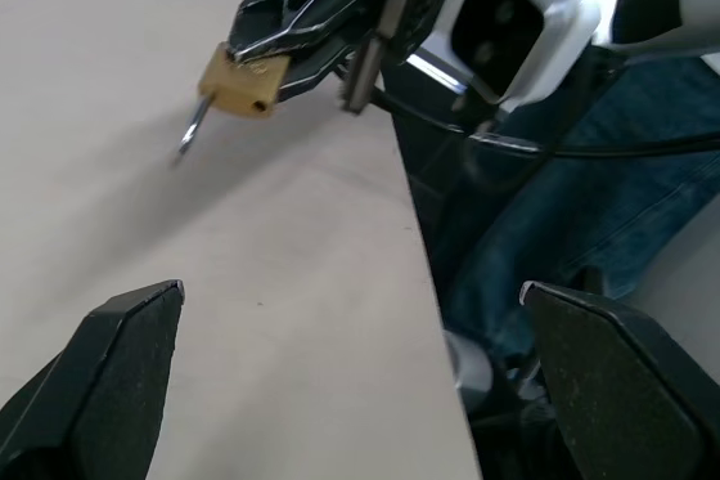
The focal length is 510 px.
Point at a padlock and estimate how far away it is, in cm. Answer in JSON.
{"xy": [243, 80], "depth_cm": 14.4}
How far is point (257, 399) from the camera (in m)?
0.199
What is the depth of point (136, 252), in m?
0.216
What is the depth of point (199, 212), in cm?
24.4
